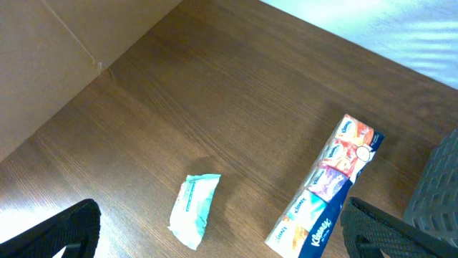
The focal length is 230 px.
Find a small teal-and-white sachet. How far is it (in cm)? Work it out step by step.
Position in the image: (195, 210)
Opposite edges: (181, 243), (201, 175)
Apparent size = √((201 - 181)² + (243 - 175)²) = 71 px
Actual size ≈ 11.4 cm
Depth = focal length × actual size / apparent size = 230 × 11.4 / 71 = 36.9 cm
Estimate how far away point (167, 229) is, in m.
0.42
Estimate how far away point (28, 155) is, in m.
0.50
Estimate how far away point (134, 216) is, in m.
0.43
